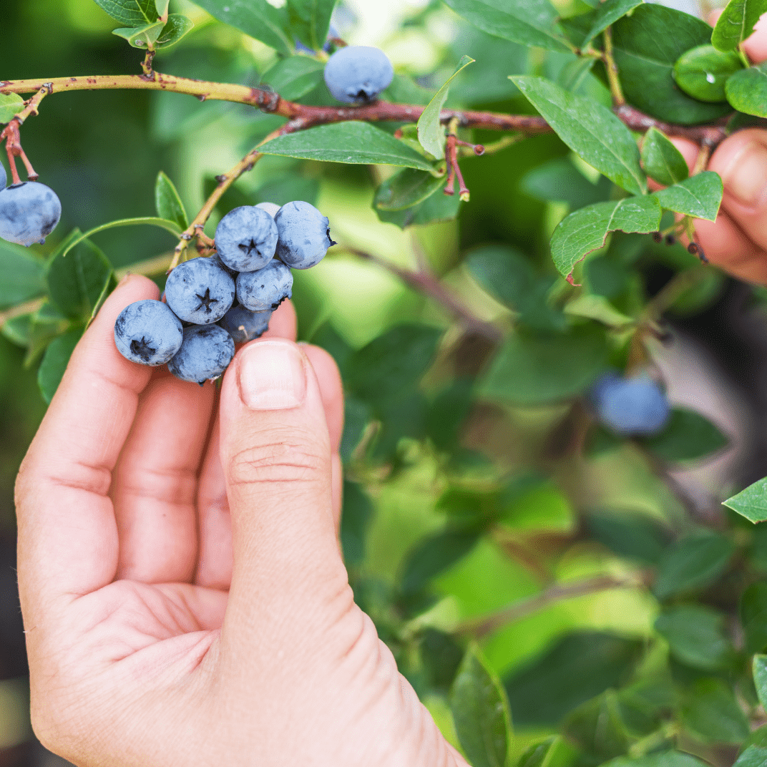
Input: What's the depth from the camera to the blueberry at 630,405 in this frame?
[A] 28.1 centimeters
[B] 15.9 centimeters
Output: [A] 28.1 centimeters
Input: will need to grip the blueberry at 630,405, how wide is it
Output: 1.5 centimeters
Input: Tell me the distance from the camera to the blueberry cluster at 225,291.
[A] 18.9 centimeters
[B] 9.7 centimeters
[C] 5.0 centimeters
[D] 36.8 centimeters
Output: [A] 18.9 centimeters
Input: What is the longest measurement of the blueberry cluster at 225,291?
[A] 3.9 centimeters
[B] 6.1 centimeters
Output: [A] 3.9 centimeters
